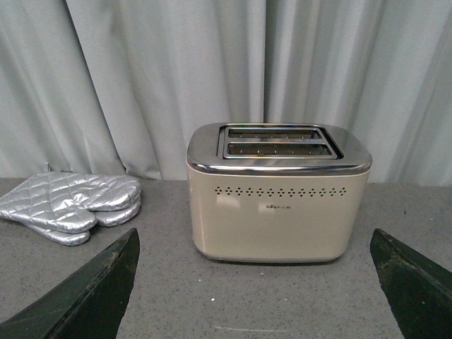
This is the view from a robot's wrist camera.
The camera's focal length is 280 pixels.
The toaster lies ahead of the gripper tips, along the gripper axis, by 220 mm.
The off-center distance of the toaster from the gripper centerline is 55 mm right.
